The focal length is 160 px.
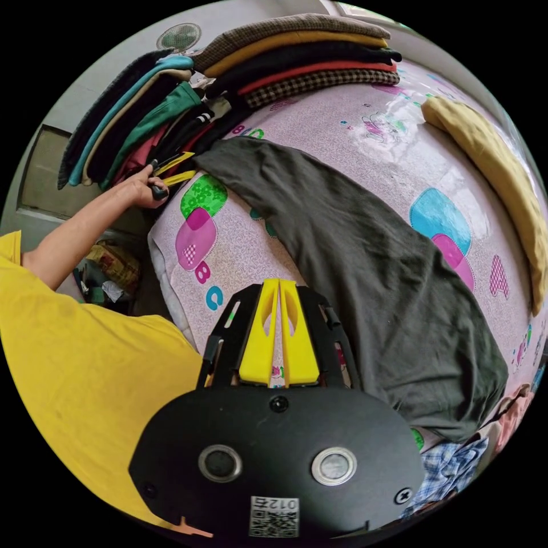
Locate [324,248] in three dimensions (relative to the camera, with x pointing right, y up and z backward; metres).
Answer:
(0.081, 0.049, -0.253)

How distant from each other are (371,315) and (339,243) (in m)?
0.13

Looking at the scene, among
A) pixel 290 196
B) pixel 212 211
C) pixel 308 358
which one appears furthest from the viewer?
pixel 212 211

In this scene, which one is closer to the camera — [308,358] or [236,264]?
[308,358]

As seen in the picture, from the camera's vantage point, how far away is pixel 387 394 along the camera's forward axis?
188 millimetres

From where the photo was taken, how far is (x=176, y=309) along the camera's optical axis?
14.93 inches

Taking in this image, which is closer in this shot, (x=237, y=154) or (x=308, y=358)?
(x=308, y=358)

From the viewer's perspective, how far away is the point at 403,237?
8.47 inches

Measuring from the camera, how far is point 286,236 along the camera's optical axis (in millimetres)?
275

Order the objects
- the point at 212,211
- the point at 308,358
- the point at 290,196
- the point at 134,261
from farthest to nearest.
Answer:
the point at 134,261 → the point at 212,211 → the point at 290,196 → the point at 308,358

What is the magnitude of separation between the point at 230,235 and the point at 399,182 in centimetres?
38.4

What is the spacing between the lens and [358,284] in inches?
9.16

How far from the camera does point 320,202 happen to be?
0.27m

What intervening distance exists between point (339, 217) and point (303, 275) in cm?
11.9

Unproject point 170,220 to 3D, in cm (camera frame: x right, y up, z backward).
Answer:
(-32.3, 17.8, -41.4)

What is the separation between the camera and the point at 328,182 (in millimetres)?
269

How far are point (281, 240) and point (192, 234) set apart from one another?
0.851 feet

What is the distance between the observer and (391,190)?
9.33 inches

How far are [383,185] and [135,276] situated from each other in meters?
2.99

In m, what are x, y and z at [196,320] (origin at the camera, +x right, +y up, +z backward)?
(-0.189, -0.100, -0.345)

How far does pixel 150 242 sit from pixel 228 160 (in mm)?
392

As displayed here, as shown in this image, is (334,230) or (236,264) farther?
(236,264)

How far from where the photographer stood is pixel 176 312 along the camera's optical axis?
37.7 centimetres
